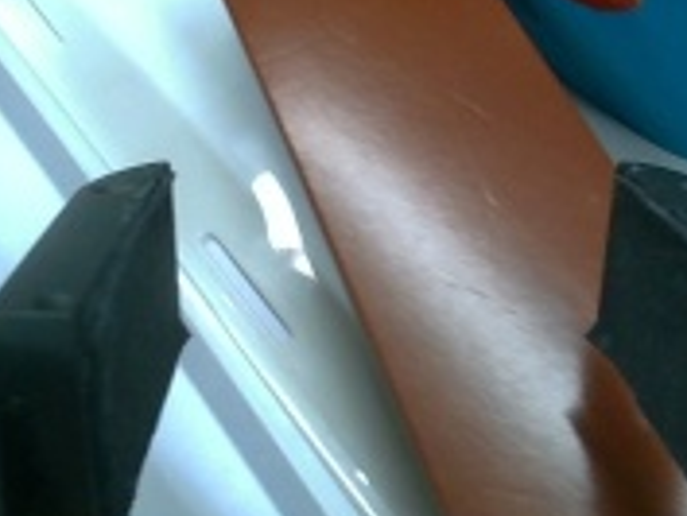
### Please compute the straight-line distance between the spot at (x=246, y=285) and the spot at (x=541, y=440). Give it in cm.
Straight line: 10.5 centimetres.

### What's the camera depth reading for the spot at (x=293, y=312), in cm?
Close to 19.4 centimetres.

### Figure out the depth difference between the spot at (x=541, y=440) and the closer spot at (x=40, y=514)
Give it in cm.
3.3 centimetres, approximately.

